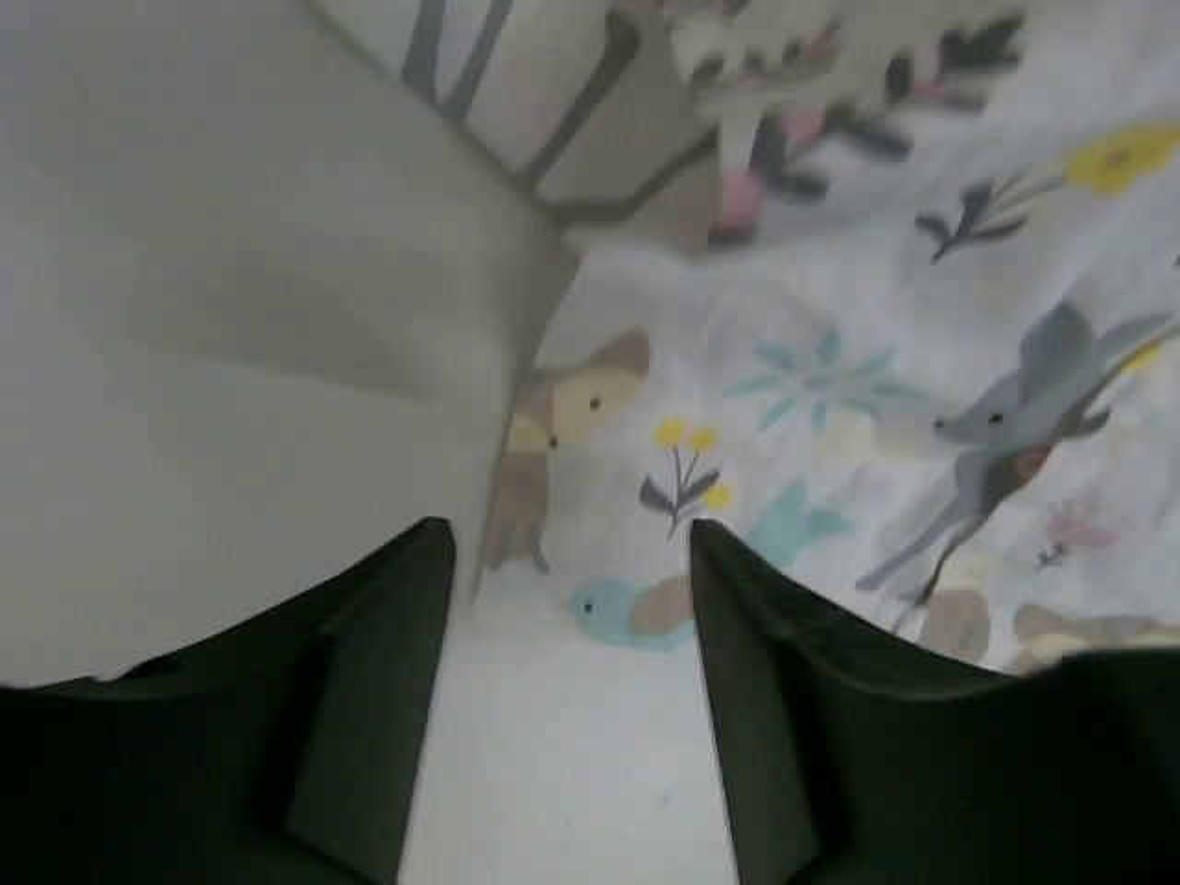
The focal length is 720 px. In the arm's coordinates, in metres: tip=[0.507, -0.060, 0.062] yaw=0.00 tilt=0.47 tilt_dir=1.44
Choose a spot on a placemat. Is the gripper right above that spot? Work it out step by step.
Placemat: pixel (885, 369)
Spot straight below the gripper: (563, 469)
Error right in the picture ~ 0.075 m
Error up in the picture ~ 0.025 m
Picture right, in the arm's axes = (cos(yaw), sin(yaw)) = (cos(0.00), sin(0.00)) = (1.000, 0.000)
Picture up, in the arm's axes = (-sin(yaw), cos(yaw)) = (0.000, 1.000)
Move = error right * picture right + error up * picture up = 0.075 * (1.000, 0.000) + 0.025 * (0.000, 1.000) = (0.075, 0.025) m
New position = tip + move = (0.507, -0.060) + (0.075, 0.025) = (0.582, -0.035) m
Length of the move = sqrt(0.075**2 + 0.025**2) = 0.079 m
Lined up (within 0.02 m)? 0.079 >= 0.02, so no
